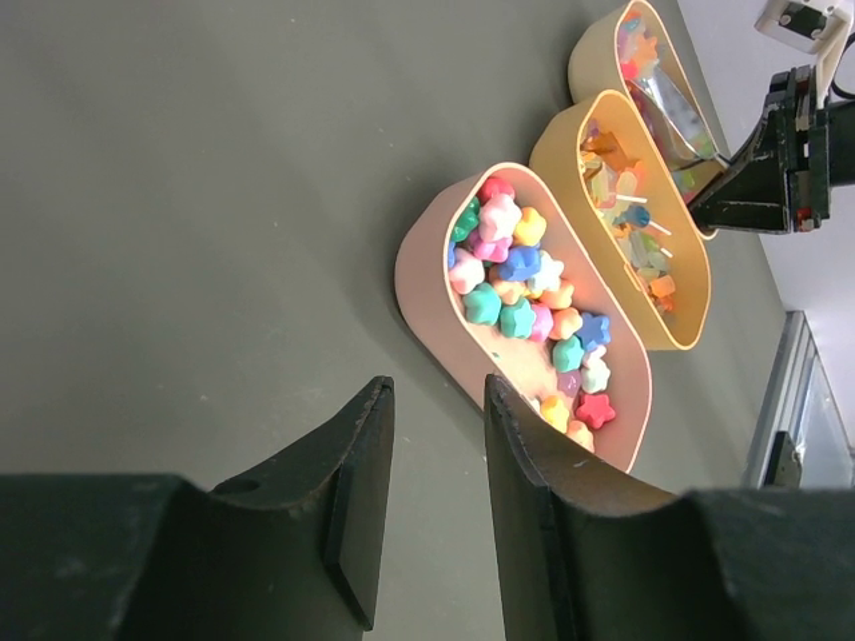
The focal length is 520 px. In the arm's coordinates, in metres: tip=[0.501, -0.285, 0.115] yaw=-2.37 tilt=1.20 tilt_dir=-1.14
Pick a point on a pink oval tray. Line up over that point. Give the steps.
Pink oval tray: at (473, 353)
Going straight down, the gripper lands at: (298, 400)
Offset right in the image ~ 0.067 m
Offset up in the image ~ 0.023 m
Image right, in the arm's axes = (cos(yaw), sin(yaw)) = (cos(-2.37), sin(-2.37)) = (-0.717, -0.697)
Image up, in the arm's axes = (-sin(yaw), cos(yaw)) = (0.697, -0.717)
Move = offset right * image right + offset up * image up = 0.067 * (-0.717, -0.697) + 0.023 * (0.697, -0.717) = (-0.032, -0.063) m
Target = tip + move = (0.501, -0.285) + (-0.032, -0.063) = (0.469, -0.348) m
Distance to move = sqrt((-0.032)**2 + (-0.063)**2) = 0.071 m
Already lined up (within 0.02 m)? 0.071 >= 0.02, so no
